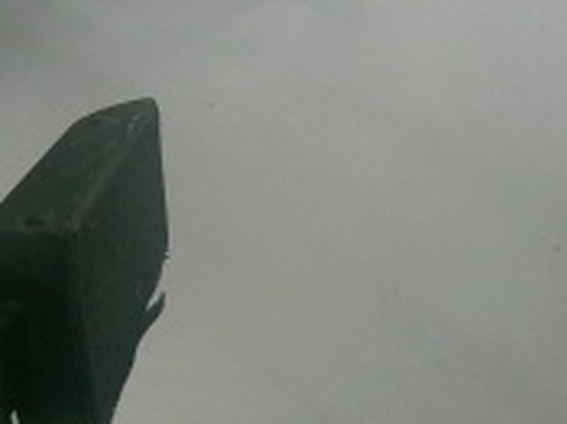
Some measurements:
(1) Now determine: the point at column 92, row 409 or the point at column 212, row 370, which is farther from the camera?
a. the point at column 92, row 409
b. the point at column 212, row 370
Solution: b
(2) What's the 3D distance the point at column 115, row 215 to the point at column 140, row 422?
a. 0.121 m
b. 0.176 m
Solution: a
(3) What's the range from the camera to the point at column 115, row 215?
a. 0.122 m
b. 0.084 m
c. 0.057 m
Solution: b
